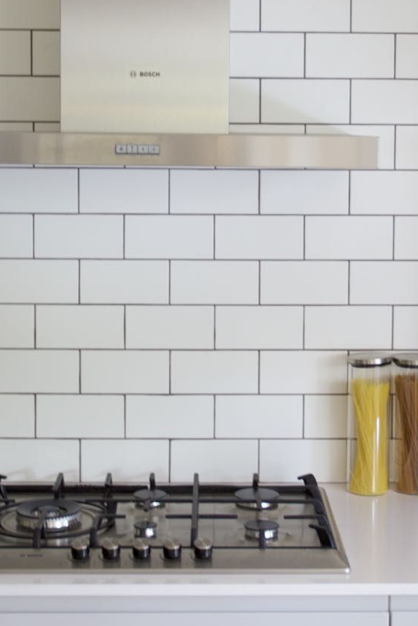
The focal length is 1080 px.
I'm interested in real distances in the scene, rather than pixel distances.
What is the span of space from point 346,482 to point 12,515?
770 mm

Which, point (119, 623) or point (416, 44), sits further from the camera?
point (416, 44)

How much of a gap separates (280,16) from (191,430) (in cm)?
98

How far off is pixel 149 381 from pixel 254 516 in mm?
414

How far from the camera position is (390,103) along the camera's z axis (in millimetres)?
2449

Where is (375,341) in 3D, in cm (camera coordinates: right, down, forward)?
(39, 7, 253)

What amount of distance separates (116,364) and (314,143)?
2.62 feet

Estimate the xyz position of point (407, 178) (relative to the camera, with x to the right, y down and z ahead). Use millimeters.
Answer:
(462, -313, 2477)

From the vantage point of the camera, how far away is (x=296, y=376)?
2.54 m

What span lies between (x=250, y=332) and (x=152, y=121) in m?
0.61

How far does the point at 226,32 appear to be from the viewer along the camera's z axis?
2132 mm

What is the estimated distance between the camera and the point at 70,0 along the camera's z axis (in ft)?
7.01

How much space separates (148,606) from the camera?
2.02 m

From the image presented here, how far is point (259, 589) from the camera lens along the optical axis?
2008 mm

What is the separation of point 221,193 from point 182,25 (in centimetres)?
47

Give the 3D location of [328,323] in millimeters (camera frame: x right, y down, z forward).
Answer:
(279, 22, 2523)

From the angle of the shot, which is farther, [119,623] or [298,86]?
[298,86]

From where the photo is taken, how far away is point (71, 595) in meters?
2.02

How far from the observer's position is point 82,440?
8.42 feet

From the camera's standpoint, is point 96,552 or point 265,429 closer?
point 96,552

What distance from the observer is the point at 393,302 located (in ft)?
8.27
